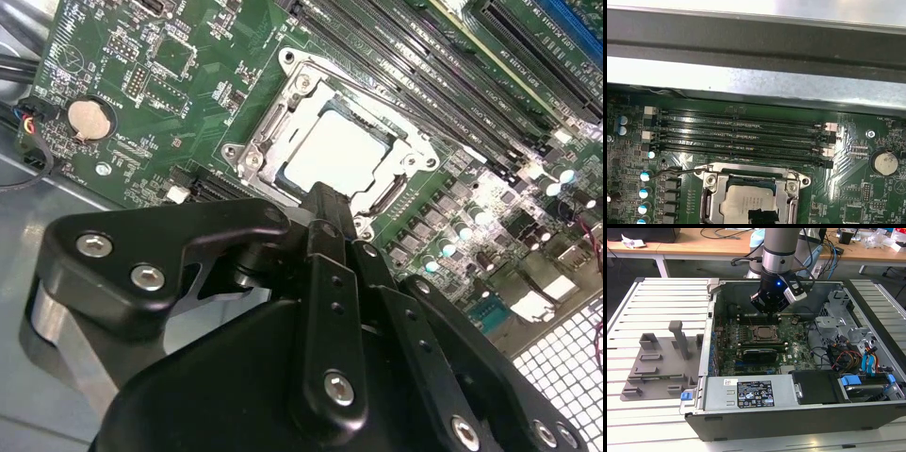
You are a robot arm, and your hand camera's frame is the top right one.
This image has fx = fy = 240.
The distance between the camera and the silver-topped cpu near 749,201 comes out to twenty centimetres.
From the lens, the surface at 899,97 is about six centimetres away.
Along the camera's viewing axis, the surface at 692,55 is six centimetres out.
